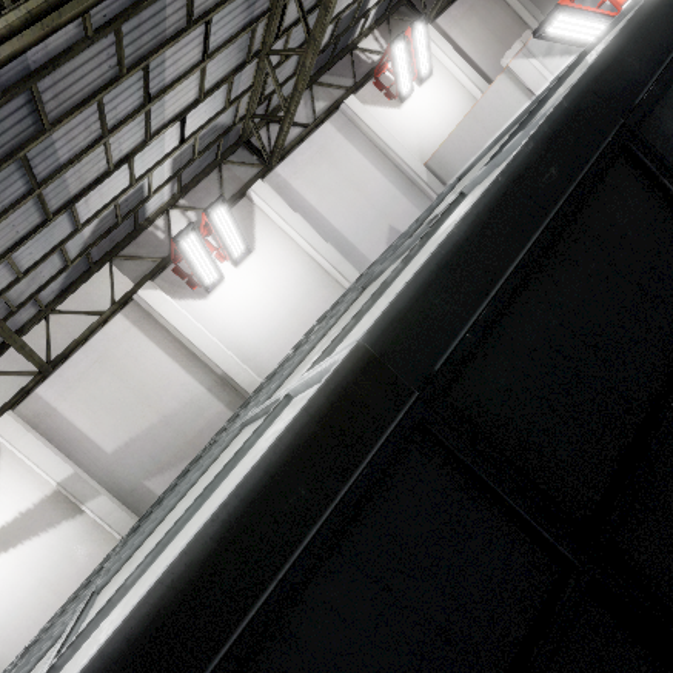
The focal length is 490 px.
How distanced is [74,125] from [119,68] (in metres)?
1.04

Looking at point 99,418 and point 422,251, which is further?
point 99,418

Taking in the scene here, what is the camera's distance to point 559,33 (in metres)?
9.82

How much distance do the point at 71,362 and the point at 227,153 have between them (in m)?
6.61

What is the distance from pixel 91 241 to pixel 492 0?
15.6 metres

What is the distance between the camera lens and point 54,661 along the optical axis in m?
2.14

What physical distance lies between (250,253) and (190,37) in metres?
4.89

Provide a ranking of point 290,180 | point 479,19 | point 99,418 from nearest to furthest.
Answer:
point 99,418 → point 290,180 → point 479,19

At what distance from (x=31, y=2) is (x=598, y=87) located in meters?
4.39

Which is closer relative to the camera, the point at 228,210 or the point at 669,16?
the point at 669,16

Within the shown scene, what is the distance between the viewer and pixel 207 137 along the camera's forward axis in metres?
11.7

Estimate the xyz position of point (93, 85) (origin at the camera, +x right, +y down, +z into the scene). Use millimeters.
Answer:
(-3478, -3507, 7200)

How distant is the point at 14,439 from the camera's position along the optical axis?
9.47m

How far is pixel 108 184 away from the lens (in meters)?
9.38

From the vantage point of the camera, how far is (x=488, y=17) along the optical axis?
17763 millimetres

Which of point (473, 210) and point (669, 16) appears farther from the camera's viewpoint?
point (669, 16)

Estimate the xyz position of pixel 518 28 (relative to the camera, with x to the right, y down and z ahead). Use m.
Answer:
(5.94, -10.07, 18.12)

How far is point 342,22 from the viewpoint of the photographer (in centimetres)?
1383

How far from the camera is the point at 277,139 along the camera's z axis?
1250cm

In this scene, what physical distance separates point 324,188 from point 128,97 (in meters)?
6.48

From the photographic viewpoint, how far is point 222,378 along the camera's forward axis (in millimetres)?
11504

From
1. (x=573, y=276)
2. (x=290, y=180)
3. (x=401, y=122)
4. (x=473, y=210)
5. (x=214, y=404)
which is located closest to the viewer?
(x=473, y=210)

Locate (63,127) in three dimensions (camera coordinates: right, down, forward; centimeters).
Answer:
(-397, -298, 725)
